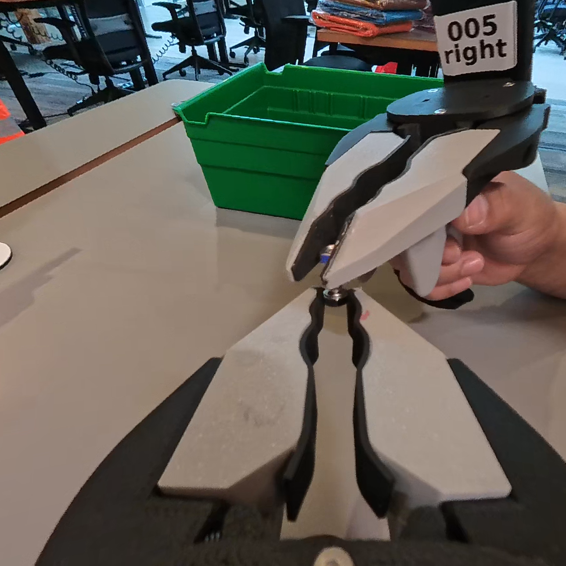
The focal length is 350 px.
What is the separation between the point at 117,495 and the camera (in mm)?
64

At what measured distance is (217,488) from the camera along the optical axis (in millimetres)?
63

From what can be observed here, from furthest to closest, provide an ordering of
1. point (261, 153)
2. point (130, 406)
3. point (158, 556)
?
point (261, 153) > point (130, 406) > point (158, 556)

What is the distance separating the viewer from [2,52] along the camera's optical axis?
8.563 feet

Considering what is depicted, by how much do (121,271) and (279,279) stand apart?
5.64 inches

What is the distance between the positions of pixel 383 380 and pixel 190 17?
4078 millimetres

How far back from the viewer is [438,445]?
0.211 ft

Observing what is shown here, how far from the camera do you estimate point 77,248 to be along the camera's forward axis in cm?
38.8

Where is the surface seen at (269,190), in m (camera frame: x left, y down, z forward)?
(0.008, -0.093, 0.391)

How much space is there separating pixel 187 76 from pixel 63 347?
14.551 ft

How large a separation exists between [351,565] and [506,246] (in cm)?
21.8

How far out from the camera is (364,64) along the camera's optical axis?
2.198 meters

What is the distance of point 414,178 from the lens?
0.132 m

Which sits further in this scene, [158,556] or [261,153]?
[261,153]

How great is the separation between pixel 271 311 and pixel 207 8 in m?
4.140

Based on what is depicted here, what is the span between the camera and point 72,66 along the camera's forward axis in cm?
341.4

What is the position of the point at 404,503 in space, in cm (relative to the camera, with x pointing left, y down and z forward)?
(-2.4, 4.3, 6.1)

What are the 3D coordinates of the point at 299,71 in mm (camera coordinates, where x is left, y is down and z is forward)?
(-29, -267, 495)

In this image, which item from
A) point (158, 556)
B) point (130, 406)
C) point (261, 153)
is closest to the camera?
point (158, 556)

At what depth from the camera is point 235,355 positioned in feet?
0.321
